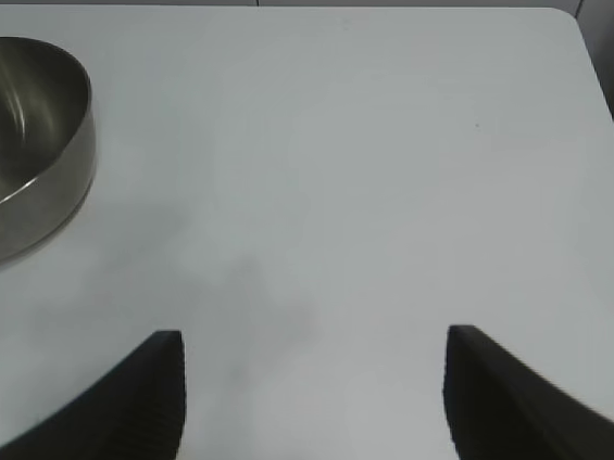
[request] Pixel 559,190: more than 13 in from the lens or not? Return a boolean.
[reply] true
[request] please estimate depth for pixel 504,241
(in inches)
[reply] 16.8 in
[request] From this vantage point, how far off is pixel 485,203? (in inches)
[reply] 17.7 in
